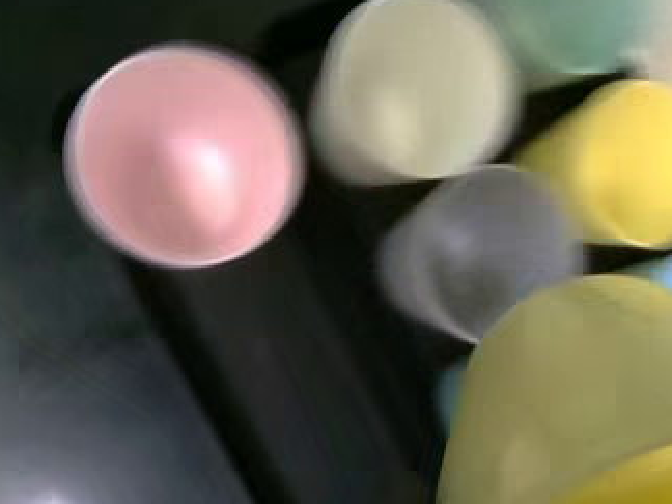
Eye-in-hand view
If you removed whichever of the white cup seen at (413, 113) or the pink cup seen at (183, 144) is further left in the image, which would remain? the white cup
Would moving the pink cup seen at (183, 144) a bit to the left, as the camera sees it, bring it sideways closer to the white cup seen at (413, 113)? no
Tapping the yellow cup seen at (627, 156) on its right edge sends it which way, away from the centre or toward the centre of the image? toward the centre
